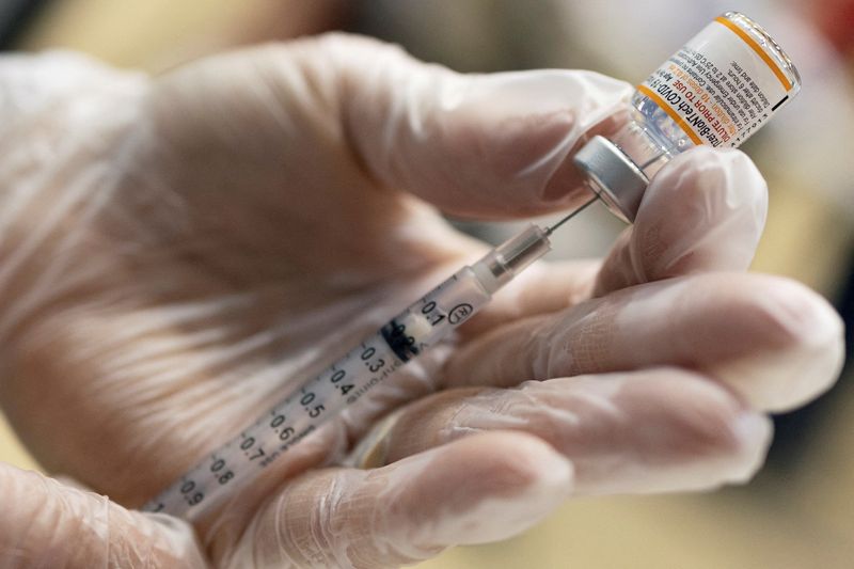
1. Measure longest side of the vaccine vial at column 692, row 108.
about 3.4 centimeters
2. Any idea how wide the vaccine vial at column 692, row 108 is?
about 1.5 centimeters
3. Give the 3D distance separating the syringe needle at column 570, row 216 and the vaccine vial at column 692, row 108.
about 2.5 centimeters
